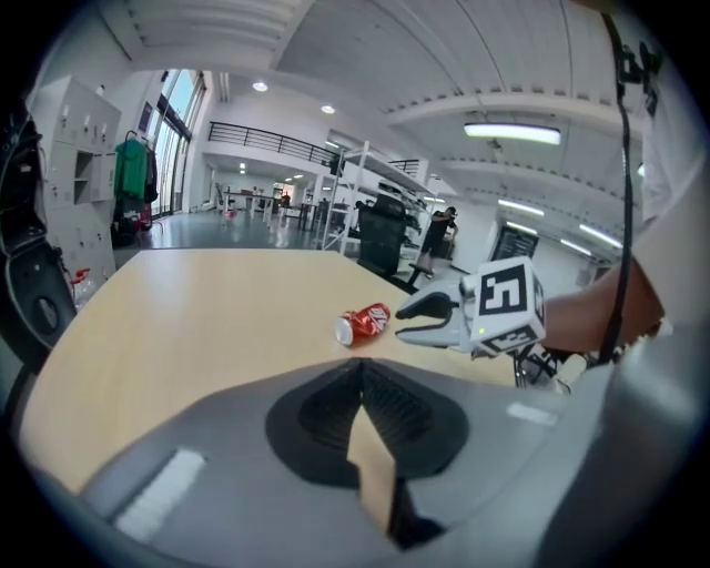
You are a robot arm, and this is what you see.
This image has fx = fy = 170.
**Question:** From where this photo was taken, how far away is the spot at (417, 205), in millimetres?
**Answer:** Close to 2677mm.

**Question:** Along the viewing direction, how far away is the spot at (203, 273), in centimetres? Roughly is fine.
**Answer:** I'd estimate 44cm.

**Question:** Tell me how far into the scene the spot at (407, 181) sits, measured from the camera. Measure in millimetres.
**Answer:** The depth is 2557mm.

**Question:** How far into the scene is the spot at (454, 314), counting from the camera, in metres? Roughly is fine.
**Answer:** Around 0.22m.

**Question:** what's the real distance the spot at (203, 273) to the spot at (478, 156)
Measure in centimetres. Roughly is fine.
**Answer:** Just about 411cm.

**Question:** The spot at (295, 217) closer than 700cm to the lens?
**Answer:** yes

